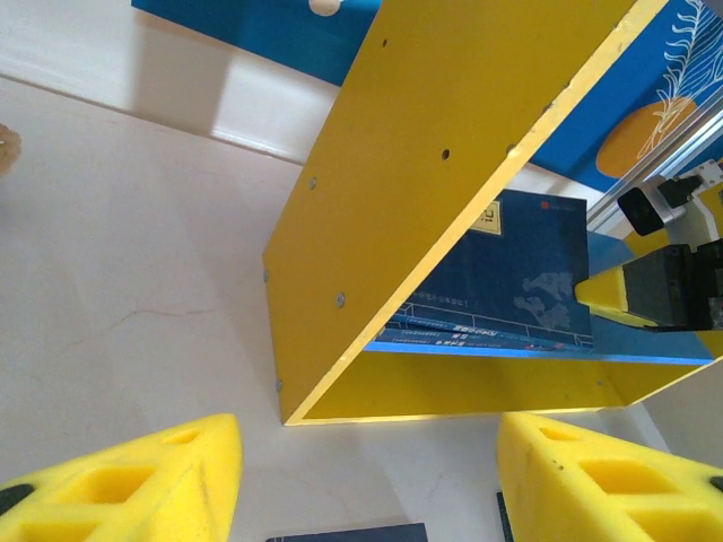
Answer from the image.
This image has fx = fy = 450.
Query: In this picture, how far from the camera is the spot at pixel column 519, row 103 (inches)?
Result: It's roughly 7.6 in from the lens.
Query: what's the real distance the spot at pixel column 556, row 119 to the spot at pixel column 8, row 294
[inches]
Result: My estimate is 16.0 in.
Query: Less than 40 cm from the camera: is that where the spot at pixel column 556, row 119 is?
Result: yes
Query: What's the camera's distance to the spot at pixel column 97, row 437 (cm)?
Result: 31.4 cm, roughly.
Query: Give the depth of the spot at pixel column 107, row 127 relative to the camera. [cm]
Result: Approximately 51.9 cm.
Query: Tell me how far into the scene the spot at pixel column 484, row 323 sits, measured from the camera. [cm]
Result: That's 31.8 cm.
